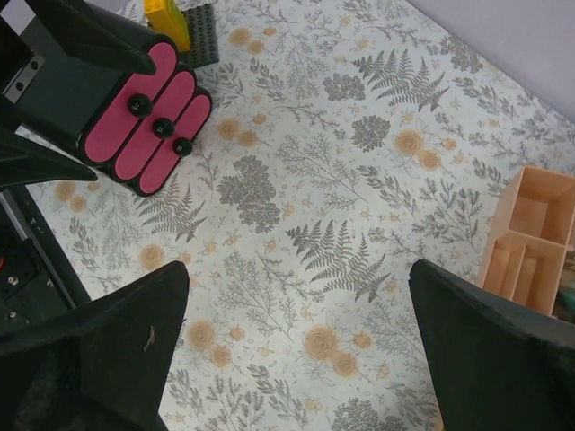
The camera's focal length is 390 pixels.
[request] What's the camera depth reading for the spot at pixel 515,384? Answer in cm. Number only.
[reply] 7.5
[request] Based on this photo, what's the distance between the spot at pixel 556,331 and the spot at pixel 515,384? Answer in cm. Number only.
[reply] 1.4
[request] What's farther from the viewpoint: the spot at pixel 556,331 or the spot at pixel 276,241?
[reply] spot at pixel 276,241
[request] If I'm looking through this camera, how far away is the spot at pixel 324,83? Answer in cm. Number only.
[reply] 63.1
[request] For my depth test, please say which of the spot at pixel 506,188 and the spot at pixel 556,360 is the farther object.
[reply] spot at pixel 506,188
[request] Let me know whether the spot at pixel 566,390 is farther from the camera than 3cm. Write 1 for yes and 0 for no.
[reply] 1
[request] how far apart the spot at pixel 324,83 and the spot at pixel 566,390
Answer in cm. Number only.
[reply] 62.1
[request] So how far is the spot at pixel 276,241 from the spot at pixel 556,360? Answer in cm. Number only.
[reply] 51.4
